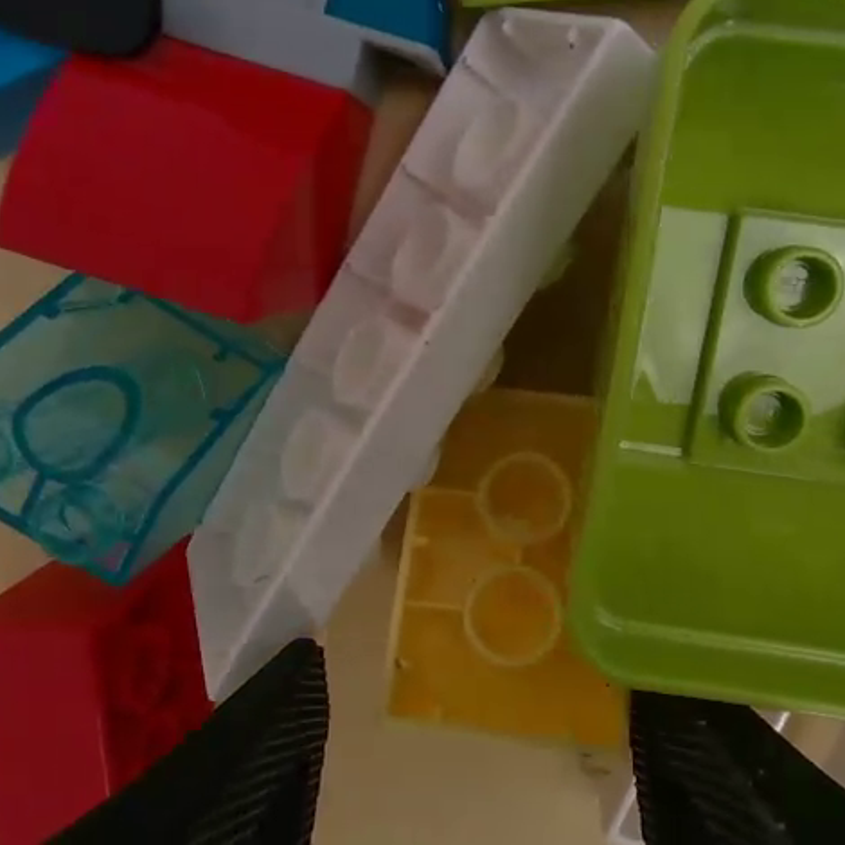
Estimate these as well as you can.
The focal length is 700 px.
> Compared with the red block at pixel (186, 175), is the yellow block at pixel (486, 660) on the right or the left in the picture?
Right.
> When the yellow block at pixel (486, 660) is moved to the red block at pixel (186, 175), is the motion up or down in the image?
Up.
